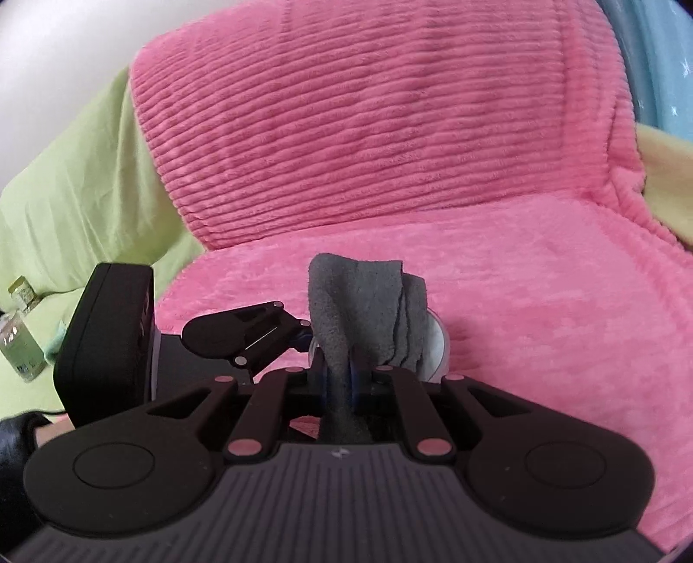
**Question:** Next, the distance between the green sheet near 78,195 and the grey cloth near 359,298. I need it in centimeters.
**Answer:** 78.8

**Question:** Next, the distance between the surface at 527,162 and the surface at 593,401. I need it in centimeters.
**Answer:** 38.9

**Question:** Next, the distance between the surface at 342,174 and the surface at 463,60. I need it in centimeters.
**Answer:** 25.5

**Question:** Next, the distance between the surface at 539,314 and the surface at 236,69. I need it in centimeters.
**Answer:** 50.5

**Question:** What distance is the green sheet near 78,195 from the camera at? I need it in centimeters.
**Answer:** 56.8

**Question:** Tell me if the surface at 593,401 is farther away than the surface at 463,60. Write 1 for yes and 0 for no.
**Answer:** 0

